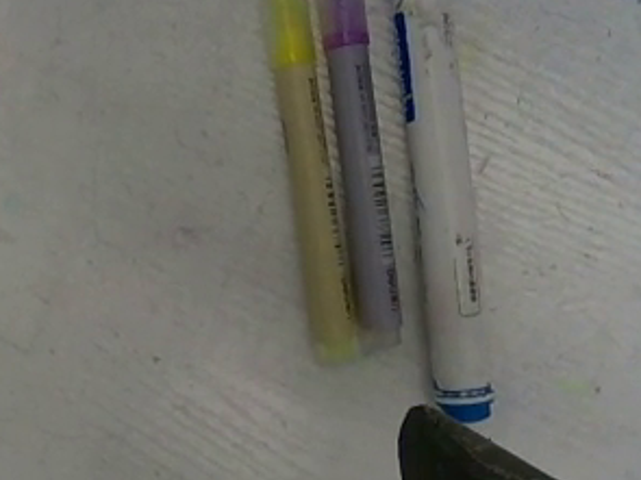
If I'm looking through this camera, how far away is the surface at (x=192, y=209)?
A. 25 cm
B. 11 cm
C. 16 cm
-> A
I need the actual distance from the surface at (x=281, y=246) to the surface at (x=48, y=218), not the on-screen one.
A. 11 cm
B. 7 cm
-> B
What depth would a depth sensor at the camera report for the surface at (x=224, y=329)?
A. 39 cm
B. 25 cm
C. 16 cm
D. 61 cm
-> B
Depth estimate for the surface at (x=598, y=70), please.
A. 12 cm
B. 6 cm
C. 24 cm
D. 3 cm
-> C
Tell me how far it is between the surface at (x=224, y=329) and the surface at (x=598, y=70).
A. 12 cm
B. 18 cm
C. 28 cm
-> A
